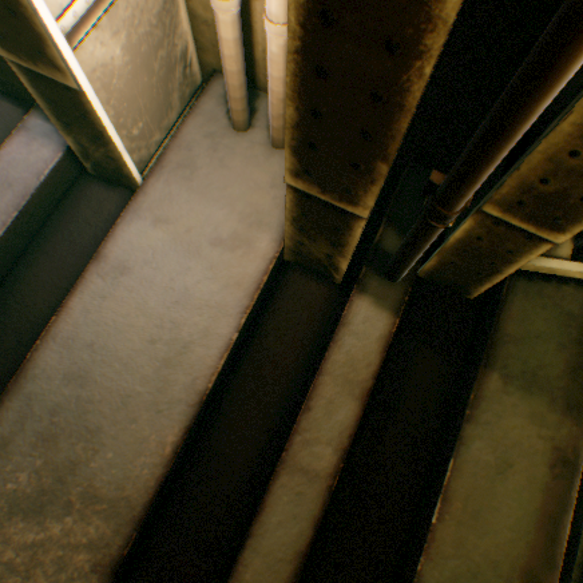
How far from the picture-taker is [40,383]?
12.8ft

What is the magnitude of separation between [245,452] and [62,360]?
71.5 inches

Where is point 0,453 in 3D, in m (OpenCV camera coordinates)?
(-2.34, 1.33, 3.73)

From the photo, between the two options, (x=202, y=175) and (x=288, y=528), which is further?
(x=202, y=175)

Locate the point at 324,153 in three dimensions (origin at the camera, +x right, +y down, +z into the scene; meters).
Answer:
(0.21, -0.84, 2.62)

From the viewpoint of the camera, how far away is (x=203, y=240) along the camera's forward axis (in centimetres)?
434

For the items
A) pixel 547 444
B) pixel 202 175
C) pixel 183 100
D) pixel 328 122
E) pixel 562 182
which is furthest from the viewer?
pixel 183 100

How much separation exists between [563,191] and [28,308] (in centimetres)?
474

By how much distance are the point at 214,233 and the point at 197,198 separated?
421 mm

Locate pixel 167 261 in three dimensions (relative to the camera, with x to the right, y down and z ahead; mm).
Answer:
(-1160, -284, 4263)

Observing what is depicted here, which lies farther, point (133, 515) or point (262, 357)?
point (262, 357)

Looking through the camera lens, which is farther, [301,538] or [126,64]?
[126,64]

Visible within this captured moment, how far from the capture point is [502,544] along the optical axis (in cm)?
354

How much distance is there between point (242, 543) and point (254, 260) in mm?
2517

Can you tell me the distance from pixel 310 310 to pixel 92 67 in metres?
2.77

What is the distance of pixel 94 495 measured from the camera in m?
3.64

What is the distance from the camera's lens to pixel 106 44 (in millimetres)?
3559

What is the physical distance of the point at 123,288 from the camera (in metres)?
4.17

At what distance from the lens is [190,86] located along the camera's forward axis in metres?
4.98

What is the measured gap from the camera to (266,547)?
352 cm

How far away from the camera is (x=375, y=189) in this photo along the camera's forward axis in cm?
271

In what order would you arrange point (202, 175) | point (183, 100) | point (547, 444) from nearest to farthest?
point (547, 444) < point (202, 175) < point (183, 100)

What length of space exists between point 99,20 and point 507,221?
10.8 feet
